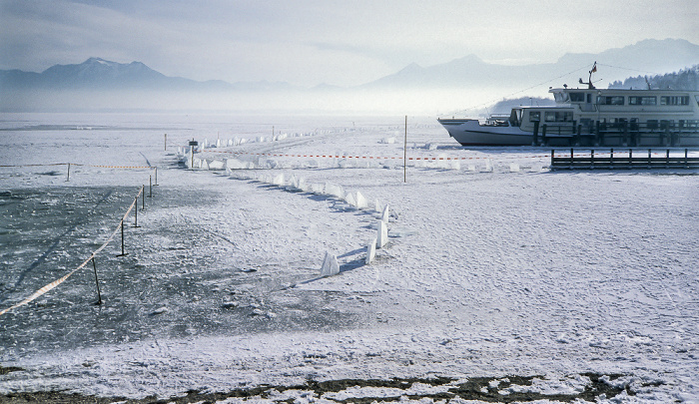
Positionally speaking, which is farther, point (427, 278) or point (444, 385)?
point (427, 278)

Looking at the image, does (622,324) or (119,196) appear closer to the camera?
(622,324)

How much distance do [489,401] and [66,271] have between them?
7383 mm

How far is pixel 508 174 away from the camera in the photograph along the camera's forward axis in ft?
74.9

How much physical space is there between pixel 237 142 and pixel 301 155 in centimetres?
1392

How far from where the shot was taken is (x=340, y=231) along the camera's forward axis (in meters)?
11.5

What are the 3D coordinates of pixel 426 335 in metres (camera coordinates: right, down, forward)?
(0.98, 1.69, 6.16)

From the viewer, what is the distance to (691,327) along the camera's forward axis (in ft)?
20.5

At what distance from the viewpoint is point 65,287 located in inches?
306

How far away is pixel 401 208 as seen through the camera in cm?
1434

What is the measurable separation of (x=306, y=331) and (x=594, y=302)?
4231 millimetres

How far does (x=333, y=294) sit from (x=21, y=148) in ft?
115

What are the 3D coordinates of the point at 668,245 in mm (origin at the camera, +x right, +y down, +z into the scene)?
(6524, 898, 9992)

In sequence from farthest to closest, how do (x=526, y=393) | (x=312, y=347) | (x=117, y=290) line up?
(x=117, y=290) > (x=312, y=347) > (x=526, y=393)

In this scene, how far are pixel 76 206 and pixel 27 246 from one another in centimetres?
456

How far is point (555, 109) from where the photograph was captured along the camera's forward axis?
132ft

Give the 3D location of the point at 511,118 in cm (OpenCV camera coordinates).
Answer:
(1439, -744, 4334)

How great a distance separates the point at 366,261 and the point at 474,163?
19.8 metres

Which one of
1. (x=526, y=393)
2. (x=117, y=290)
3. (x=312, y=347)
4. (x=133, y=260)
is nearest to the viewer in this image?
(x=526, y=393)

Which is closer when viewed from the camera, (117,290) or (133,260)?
(117,290)

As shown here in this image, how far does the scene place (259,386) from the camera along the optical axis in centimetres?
500

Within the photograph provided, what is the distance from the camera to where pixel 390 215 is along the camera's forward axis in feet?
43.2

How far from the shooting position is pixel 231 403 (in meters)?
4.70
